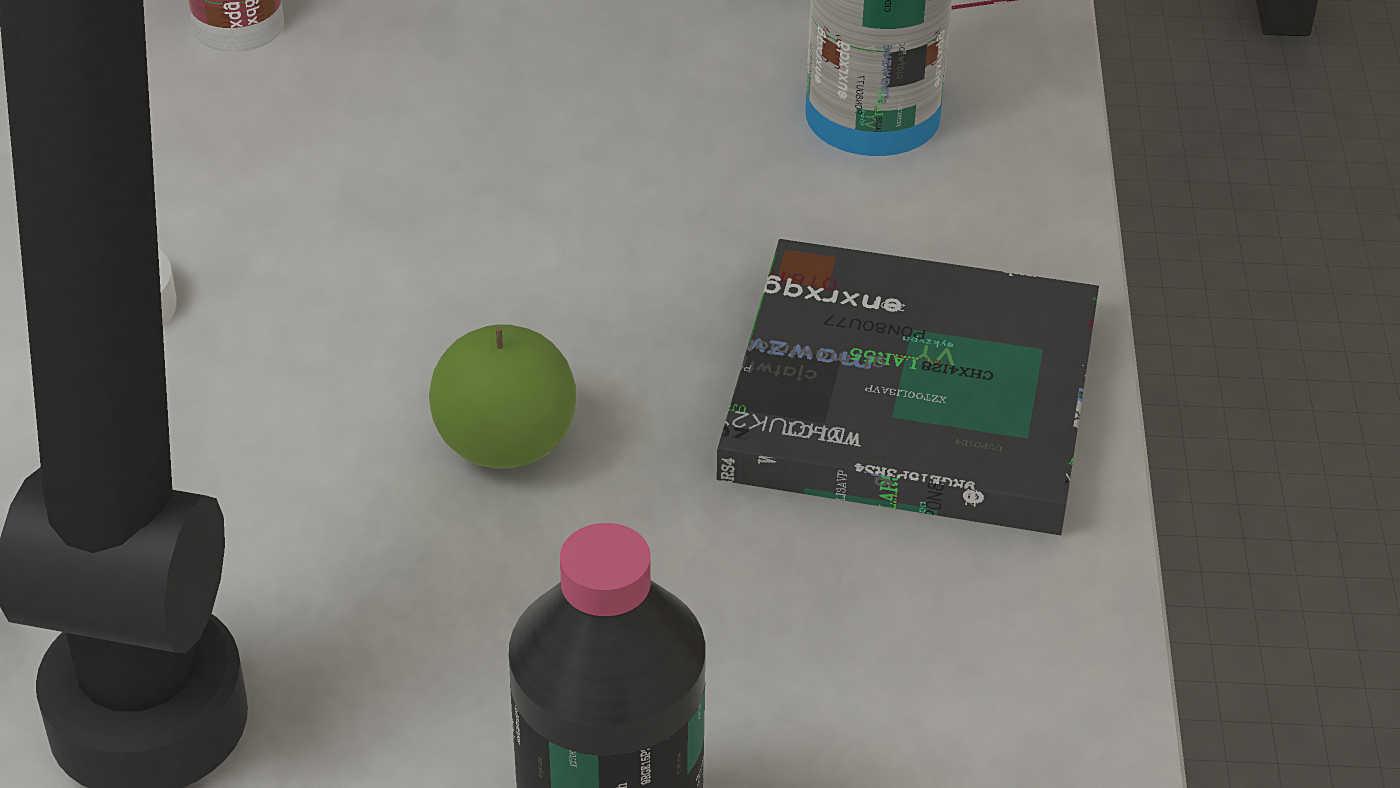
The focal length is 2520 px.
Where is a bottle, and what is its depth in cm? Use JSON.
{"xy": [607, 674], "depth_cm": 83.8}
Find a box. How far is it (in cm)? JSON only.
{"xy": [912, 386], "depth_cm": 108.8}
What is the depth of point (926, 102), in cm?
122.3
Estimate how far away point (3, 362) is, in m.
1.122
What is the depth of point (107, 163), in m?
0.808
